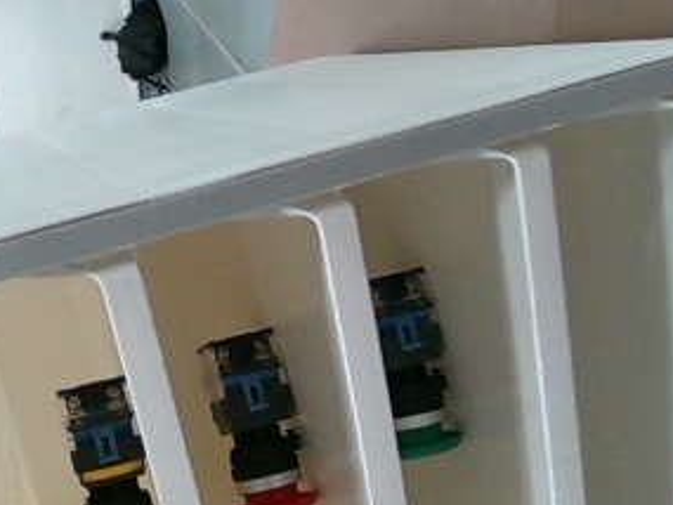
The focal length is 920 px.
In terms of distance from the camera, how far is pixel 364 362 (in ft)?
0.949

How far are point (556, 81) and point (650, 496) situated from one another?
198 mm

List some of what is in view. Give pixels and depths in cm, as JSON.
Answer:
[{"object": "orange-capped button", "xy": [109, 494], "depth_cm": 35.0}]

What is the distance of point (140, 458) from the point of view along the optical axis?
1.142 ft

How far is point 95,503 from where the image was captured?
1.144ft

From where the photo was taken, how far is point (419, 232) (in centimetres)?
39.0

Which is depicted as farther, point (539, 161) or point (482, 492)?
point (482, 492)

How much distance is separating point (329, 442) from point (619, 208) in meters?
0.141

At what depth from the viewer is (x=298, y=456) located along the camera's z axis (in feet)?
1.280

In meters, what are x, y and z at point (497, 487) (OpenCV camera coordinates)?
(0.062, 0.094, 0.377)

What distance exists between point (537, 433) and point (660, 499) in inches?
3.78

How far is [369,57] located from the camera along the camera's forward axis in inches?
21.56

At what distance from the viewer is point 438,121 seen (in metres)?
0.276

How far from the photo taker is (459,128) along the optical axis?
0.276 metres

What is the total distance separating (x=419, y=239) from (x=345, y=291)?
0.380 ft

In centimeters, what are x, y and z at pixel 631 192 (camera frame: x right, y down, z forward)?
(10.7, -2.2, 36.1)
